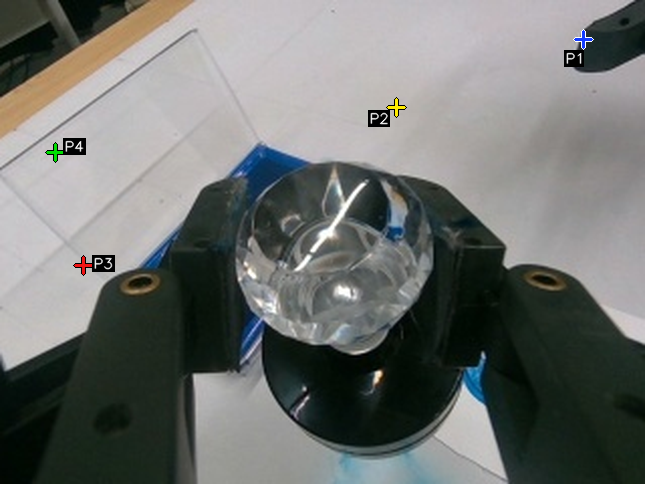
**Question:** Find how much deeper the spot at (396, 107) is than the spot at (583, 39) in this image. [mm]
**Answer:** 179 mm

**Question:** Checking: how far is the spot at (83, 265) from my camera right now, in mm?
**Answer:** 267 mm

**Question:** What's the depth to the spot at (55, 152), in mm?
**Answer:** 207 mm

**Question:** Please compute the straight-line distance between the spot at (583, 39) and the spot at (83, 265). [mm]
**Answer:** 281 mm

